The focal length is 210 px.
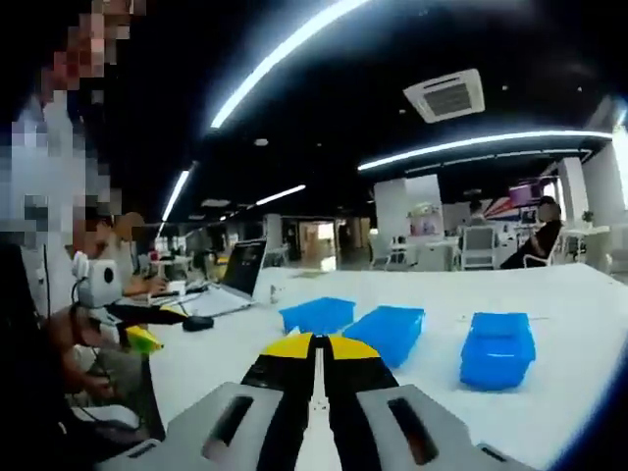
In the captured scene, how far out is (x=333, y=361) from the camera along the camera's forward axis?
0.251 ft

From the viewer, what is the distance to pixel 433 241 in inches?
137.74

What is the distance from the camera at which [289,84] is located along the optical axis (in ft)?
6.012

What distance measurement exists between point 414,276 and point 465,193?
4.508m

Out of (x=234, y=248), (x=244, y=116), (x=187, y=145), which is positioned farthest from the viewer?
(x=187, y=145)

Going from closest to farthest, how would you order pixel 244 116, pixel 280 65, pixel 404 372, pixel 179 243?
pixel 404 372
pixel 280 65
pixel 244 116
pixel 179 243

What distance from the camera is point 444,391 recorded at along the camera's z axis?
188 millimetres

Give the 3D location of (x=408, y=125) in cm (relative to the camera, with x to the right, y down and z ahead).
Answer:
(135.0, -168.4, 257.2)

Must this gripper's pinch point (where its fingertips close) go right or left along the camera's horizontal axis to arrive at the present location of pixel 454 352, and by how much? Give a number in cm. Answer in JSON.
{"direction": "right", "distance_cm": 23.3}

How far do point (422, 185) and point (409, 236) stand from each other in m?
1.095

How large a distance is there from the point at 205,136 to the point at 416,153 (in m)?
3.640

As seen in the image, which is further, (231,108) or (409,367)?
(231,108)

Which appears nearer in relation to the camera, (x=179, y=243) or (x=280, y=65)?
(x=280, y=65)

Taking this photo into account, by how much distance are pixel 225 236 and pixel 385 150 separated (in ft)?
14.144

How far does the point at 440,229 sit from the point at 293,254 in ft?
11.237

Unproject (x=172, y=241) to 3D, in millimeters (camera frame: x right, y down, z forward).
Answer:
(-3865, 118, 4503)

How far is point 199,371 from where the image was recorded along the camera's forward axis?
27.6 centimetres

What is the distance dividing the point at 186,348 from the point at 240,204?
5236 mm

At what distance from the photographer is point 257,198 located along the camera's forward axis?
204.10 inches

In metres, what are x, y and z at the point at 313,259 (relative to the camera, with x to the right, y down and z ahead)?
(-0.123, 0.544, 5.094)

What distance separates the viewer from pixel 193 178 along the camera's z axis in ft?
13.110

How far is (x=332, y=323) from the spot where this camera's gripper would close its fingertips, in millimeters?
365

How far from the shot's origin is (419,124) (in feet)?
8.160

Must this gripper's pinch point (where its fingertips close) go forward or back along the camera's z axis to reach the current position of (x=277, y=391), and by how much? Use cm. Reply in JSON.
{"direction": "back", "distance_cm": 7.4}

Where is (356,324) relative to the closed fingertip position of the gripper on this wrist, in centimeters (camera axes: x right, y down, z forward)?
(6.4, 11.6, 25.3)

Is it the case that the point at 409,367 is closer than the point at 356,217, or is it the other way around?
the point at 409,367

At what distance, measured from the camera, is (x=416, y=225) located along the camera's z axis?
379.9 centimetres
